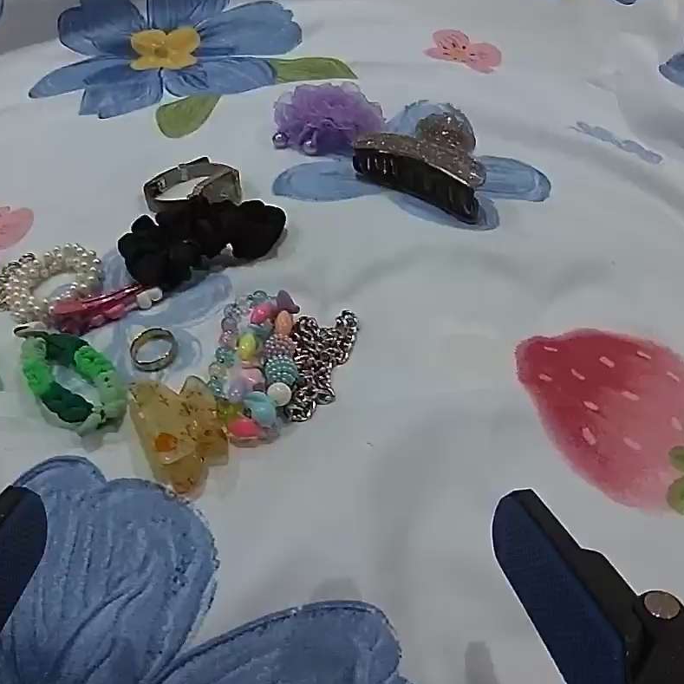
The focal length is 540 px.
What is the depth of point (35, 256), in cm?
32.1
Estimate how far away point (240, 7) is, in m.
0.521
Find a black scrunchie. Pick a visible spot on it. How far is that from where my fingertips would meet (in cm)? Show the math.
Where the fingertips would meet: pixel (271, 484), depth ≈ 12.9 cm
Black scrunchie: pixel (161, 249), depth ≈ 28.8 cm
Forward = object depth - fingertip depth = 28.8 - 12.9 = 15.9 cm
Right of the fingertips ≈ -5.9 cm
Down from the fingertips ≈ -8.5 cm
Distance = sqrt(forward^2 + right^2 + down^2) = sqrt(15.9^2 + (-5.9)^2 + (-8.5)^2) = 19.0 cm
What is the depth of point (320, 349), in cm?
24.3
